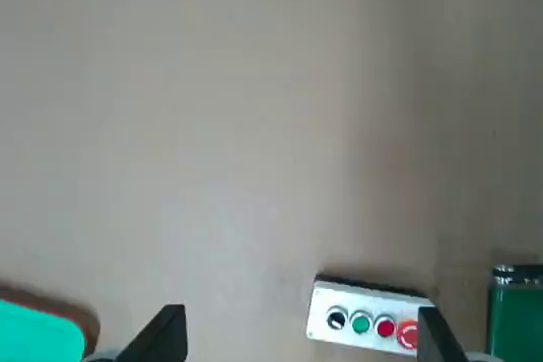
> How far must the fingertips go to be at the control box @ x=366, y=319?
roughly 15.4 inches
